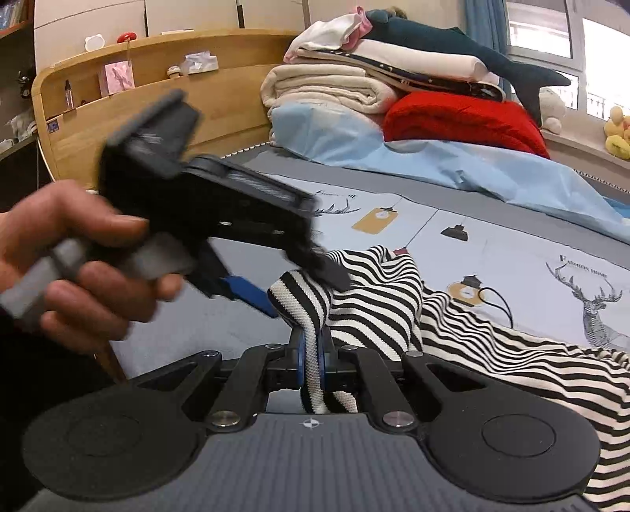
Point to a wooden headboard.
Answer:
(158,99)

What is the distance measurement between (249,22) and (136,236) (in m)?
1.48

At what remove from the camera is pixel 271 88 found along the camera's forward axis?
1144 mm

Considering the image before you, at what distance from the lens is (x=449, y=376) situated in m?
0.08

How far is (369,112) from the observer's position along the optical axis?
0.93m

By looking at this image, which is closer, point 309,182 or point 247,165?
point 309,182

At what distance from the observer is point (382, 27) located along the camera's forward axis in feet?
2.80

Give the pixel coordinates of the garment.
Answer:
[492,339]

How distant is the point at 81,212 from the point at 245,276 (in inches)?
14.18

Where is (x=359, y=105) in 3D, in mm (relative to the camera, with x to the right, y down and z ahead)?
(167, -564, 927)

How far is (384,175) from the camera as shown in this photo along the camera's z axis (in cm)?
84.2

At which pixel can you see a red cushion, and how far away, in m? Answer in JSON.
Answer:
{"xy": [465, 118], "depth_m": 0.692}

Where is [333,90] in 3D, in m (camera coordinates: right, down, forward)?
(0.078, -0.655, 0.968)

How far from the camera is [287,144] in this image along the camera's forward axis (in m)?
1.07

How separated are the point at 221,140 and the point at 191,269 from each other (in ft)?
3.77

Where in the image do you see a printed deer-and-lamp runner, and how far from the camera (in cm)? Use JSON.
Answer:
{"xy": [551, 256], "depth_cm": 43.4}

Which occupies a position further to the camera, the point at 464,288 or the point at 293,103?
the point at 293,103

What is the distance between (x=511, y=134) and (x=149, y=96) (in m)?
1.18

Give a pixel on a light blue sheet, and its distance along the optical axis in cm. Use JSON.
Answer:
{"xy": [453, 166], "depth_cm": 73.7}

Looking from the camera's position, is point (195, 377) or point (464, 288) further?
point (464, 288)

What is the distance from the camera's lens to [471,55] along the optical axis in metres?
0.71

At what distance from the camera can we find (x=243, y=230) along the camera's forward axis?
16.3cm
